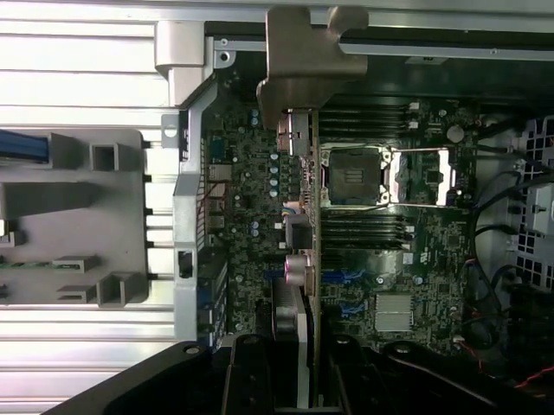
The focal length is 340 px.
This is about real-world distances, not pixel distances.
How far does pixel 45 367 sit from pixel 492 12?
0.69 m

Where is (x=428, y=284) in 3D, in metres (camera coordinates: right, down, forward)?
(0.179, 0.087, 0.401)

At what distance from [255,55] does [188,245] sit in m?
0.14

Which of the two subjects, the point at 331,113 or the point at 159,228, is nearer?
the point at 331,113

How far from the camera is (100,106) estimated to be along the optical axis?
395 millimetres

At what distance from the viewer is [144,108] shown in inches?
15.58

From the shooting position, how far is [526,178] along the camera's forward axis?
0.40 m

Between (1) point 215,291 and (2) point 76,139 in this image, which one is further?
(2) point 76,139

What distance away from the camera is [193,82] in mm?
234

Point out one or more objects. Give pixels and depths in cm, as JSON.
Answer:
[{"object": "gpu", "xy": [301, 260], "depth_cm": 13.7}, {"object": "socket", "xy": [354, 172], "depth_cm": 38.5}]

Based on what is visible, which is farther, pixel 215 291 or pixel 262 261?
pixel 262 261

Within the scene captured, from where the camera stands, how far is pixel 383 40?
9.11 inches

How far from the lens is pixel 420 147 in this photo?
38.6 cm

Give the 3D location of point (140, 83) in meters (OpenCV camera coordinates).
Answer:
(-0.157, -0.149, 0.393)

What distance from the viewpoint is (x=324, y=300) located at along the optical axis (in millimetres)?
400

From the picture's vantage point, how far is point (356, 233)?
1.284ft

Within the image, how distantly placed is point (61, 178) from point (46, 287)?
0.13 metres

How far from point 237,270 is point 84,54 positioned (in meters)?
0.31
